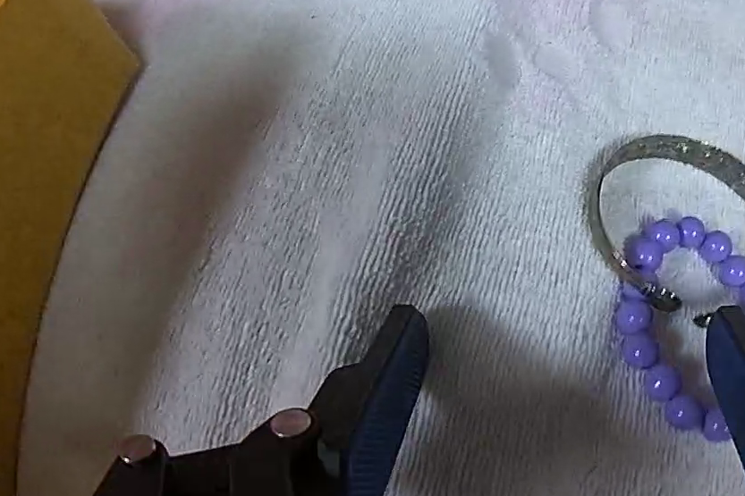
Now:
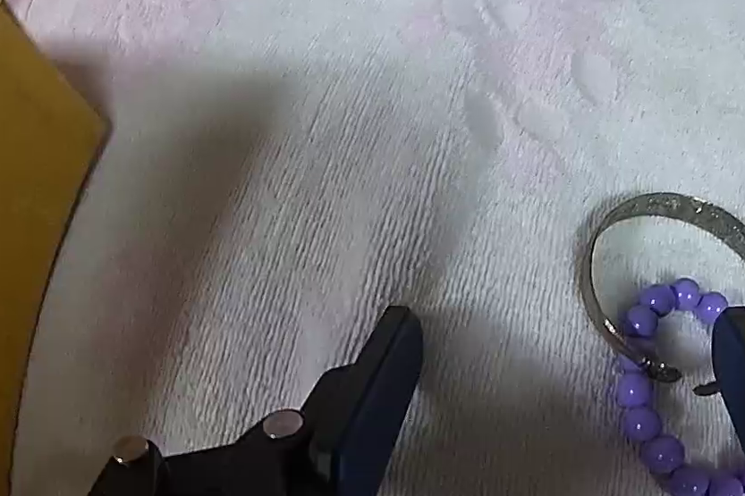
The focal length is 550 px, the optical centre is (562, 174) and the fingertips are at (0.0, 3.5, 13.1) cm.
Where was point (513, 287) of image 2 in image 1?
[524, 214]
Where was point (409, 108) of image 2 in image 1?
[431, 46]
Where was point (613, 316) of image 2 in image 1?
[619, 248]
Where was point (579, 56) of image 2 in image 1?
[597, 5]
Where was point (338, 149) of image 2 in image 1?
[362, 83]
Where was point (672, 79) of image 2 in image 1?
[685, 31]
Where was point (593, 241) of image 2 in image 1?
[602, 177]
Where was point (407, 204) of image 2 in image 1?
[425, 132]
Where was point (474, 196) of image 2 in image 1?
[491, 128]
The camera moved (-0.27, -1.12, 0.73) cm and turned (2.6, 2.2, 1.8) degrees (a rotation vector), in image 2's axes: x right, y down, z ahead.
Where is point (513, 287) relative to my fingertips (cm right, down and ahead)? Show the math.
In image 1: (524, 214)
Lens distortion: small
With the camera's turn undone = (524, 214) rotated by (-2.6, -2.2, -1.8) degrees = (504, 241)
Disparity in y = 241 - 287 = -46 px
Pixels from centre = 241 - 174 = 67 px
Depth = (focal length × move down - pixels from centre × move ahead) / disparity = (550 × (-1.12) - 67 × 0.73) / (-46) = (-616 - 48.91) / (-46) = -664.91 / (-46) = 14.5 cm
Right of the camera = (x - centre x) × depth / focal length = (513 - 562) × 14.5 / 550 = -1.3 cm
Down from the camera = (y - centre y) × depth / focal length = (287 - 174) × 14.5 / 550 = 3.0 cm
Offset = (right, down, depth) - fingertips = (-1.3, 3.0, 14.5) - (0.0, 3.5, 13.1) = (-1.3, -0.5, 1.4) cm
Between the fingers? no
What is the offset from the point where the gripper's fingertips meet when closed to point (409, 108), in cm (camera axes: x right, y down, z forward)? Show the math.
In image 1: (431, 46)
Lens distortion: too large to triangulate
Depth ≈ 15.7 cm
Right of the camera ≈ -4.5 cm
Down from the camera ≈ -2.0 cm
Offset = (right, down, depth) - fingertips = (-4.5, -2.0, 15.7) - (0.0, 3.5, 13.1) = (-4.5, -5.5, 2.6) cm
Between the fingers? no
